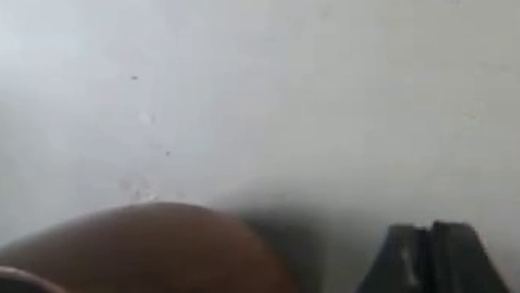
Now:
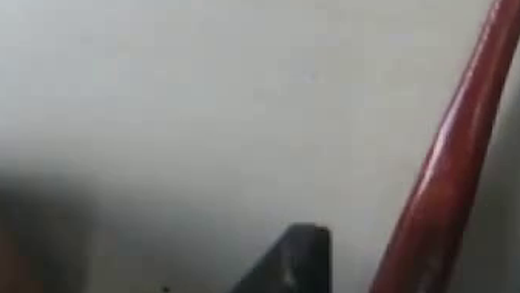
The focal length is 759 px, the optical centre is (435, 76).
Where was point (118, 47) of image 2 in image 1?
[335, 110]
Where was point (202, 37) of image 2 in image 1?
[392, 96]
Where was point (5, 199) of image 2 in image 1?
[266, 227]
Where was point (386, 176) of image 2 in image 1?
out of view
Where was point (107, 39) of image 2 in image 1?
[327, 105]
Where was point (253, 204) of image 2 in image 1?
[439, 216]
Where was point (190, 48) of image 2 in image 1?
[384, 105]
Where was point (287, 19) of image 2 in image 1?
[451, 76]
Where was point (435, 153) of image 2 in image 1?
out of view
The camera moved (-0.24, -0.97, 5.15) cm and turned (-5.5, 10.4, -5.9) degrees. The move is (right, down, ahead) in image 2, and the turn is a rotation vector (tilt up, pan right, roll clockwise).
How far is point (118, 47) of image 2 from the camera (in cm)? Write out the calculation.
Match in image 1: (335, 110)
Lens distortion: small
Corrected for the turn = (335, 110) rotated by (5.5, -10.4, 5.9) degrees = (190, 19)
Shift in x = 190 − 118 = 72 px
Pixels from centre = 190 − 435 = -245 px
Depth = (focal length × move right − pixels from centre × move ahead) / shift = (759 × (-0.24) − (-245) × 5.15) / 72 = (-182.16 − (-1261.75)) / 72 = 1079.59 / 72 = 15.0 cm
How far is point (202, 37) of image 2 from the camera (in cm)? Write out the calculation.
Match in image 1: (392, 96)
Lens distortion: small
Corrected for the turn = (392, 96) rotated by (5.5, -10.4, 5.9) degrees = (253, 11)
Shift in x = 253 − 202 = 51 px
Pixels from centre = 253 − 435 = -182 px
Depth = (focal length × move right − pixels from centre × move ahead) / shift = (759 × (-0.24) − (-182) × 5.15) / 51 = (-182.16 − (-937.3)) / 51 = 755.14 / 51 = 14.8 cm
